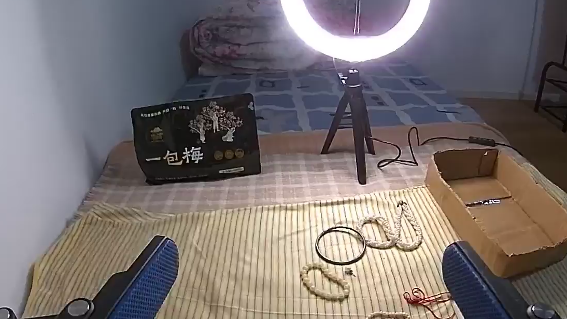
**Give your best guess for how wide the black snack bag near (200, 137) is. [millimetres]**
about 145 mm

**Report the point-to-point distance between the tripod near (353, 99) and the box near (520, 231). [millimetres]**
about 370 mm

